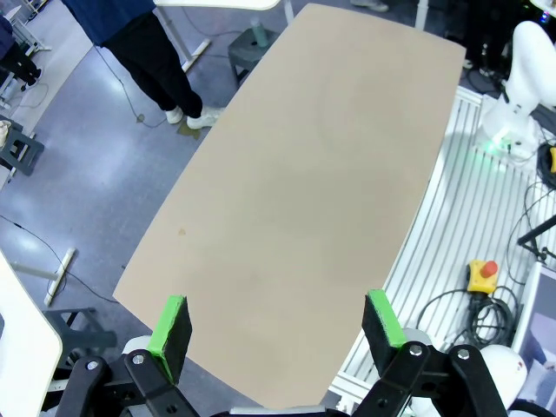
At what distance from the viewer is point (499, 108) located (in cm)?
74.4

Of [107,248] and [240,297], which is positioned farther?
[107,248]

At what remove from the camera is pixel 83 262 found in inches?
74.05

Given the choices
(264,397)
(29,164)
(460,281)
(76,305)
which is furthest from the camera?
(29,164)

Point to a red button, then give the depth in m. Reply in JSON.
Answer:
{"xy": [491, 268], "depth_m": 0.645}

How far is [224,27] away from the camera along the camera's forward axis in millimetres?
2353

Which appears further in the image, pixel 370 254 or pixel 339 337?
pixel 370 254

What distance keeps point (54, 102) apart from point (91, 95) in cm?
64.9

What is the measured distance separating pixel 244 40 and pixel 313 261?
148.1cm

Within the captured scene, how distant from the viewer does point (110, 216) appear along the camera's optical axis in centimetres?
194.6

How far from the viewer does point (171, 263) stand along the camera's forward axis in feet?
2.53

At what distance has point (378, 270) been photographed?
67.0cm

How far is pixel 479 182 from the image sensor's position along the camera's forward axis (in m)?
0.81

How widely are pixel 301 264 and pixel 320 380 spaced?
0.27 meters

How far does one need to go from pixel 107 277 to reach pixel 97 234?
319 millimetres

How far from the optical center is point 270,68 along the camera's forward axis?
0.92m

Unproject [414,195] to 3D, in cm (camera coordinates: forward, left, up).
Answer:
(70.7, -33.1, 4.7)

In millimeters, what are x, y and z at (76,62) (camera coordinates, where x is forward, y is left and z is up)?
(2757, 2251, 1718)
